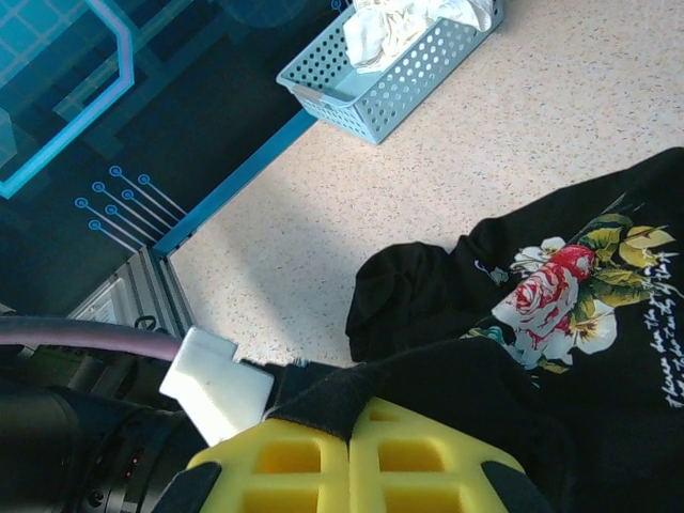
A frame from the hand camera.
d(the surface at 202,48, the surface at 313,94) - 19.6 cm
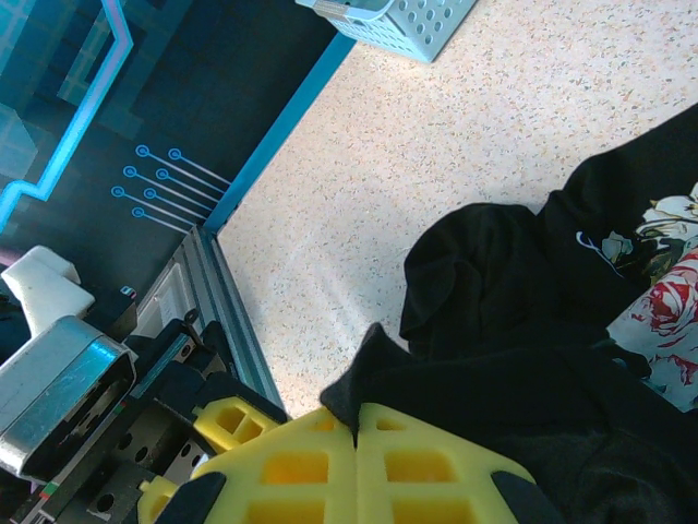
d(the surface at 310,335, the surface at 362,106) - 26.9 cm
